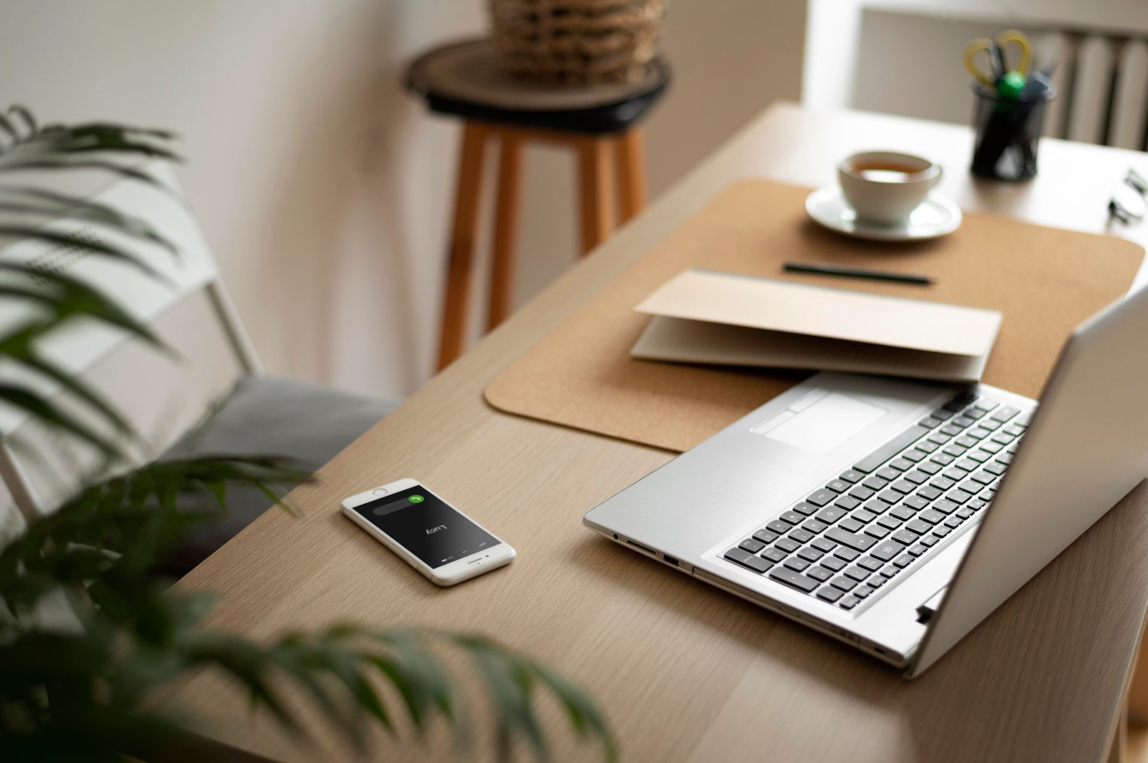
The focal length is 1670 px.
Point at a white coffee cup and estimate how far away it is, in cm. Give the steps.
Position in the image: (887, 184)
Endpoints: (842, 185), (939, 179)
Apparent size = sqrt((939 - 842)^2 + (185 - 179)^2) = 97 px
Real size ≈ 9.6 cm
Depth = focal length * real size / apparent size = 1670 * 9.6 / 97 = 165.3 cm
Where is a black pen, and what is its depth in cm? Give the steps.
Position in the image: (855, 273)
Endpoints: (782, 265), (931, 280)
Apparent size = sqrt((931 - 782)^2 + (280 - 265)^2) = 150 px
Real size ≈ 13.9 cm
Depth = focal length * real size / apparent size = 1670 * 13.9 / 150 = 154.8 cm
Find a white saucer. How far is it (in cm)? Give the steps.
Position in the image: (909, 230)
Endpoints: (805, 209), (960, 224)
Apparent size = sqrt((960 - 805)^2 + (224 - 209)^2) = 156 px
Real size ≈ 15.5 cm
Depth = focal length * real size / apparent size = 1670 * 15.5 / 156 = 165.9 cm
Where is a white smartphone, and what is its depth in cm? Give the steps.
Position in the image: (427, 532)
Endpoints: (351, 496), (503, 564)
Apparent size = sqrt((503 - 351)^2 + (564 - 496)^2) = 167 px
Real size ≈ 12.1 cm
Depth = focal length * real size / apparent size = 1670 * 12.1 / 167 = 121.0 cm
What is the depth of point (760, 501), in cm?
123.0
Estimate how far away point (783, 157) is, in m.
1.877
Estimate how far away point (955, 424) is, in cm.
130.8
